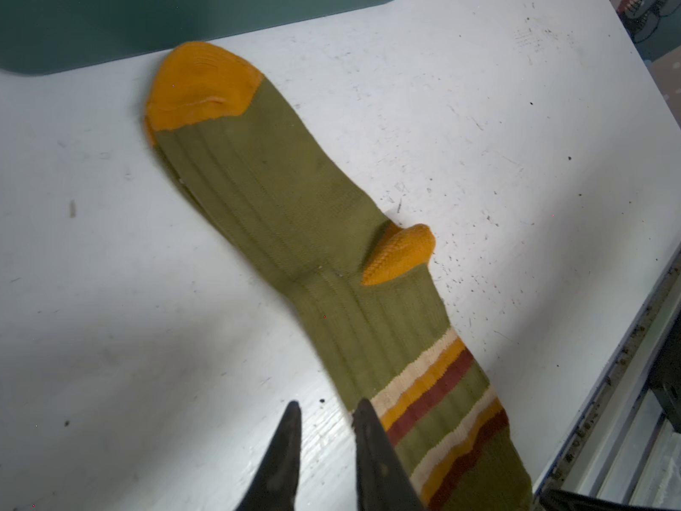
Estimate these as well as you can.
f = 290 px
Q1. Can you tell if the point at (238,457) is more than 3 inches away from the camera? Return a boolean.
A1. True

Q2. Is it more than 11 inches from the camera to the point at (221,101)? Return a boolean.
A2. False

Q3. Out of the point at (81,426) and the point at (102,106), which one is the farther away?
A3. The point at (102,106)

